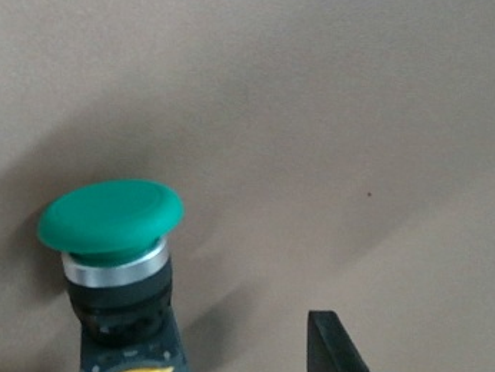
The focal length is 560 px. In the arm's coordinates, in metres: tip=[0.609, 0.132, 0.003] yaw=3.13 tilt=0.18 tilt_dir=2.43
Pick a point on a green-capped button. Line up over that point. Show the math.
Green-capped button: pixel (113, 259)
Spot straight below the gripper: (147, 325)
Error right in the picture ~ -0.009 m
Error up in the picture ~ 0.031 m
Picture right, in the arm's axes = (cos(yaw), sin(yaw)) = (cos(3.13), sin(3.13)) = (-1.000, 0.012)
Picture up, in the arm's axes = (-sin(yaw), cos(yaw)) = (-0.012, -1.000)
Move = error right * picture right + error up * picture up = -0.009 * (-1.000, 0.012) + 0.031 * (-0.012, -1.000) = (0.009, -0.031) m
Goal = tip + move = (0.609, 0.132) + (0.009, -0.031) = (0.618, 0.101) m
Length of the move = sqrt(0.009**2 + (-0.031)**2) = 0.032 m
Lined up to begin with (within 0.02 m)? 0.032 >= 0.02, so no
